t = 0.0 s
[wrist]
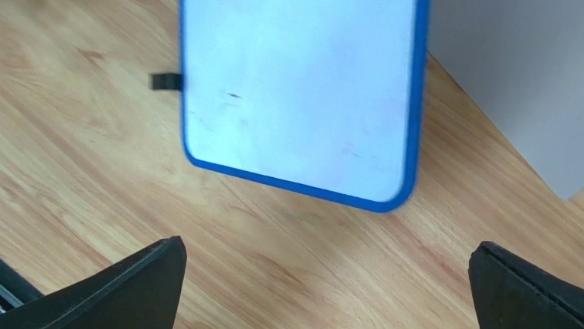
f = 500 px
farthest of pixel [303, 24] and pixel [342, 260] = pixel [342, 260]
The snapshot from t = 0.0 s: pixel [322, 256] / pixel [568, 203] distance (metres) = 0.195
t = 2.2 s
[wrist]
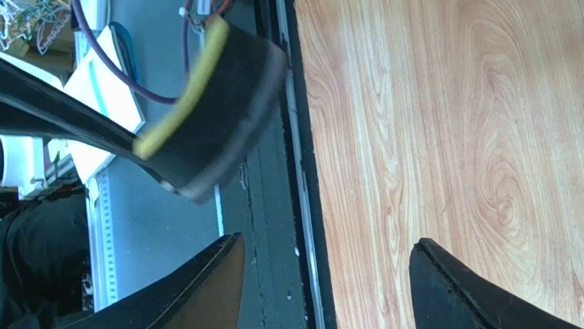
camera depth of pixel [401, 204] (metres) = 0.356
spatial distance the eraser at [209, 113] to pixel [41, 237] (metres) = 1.164
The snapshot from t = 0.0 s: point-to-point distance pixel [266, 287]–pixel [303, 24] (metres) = 0.223
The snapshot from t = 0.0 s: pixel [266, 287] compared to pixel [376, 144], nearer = pixel [376, 144]
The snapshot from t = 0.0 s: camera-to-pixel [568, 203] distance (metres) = 0.358
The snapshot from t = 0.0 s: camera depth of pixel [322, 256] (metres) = 0.402
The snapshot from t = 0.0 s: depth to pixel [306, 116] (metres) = 0.296
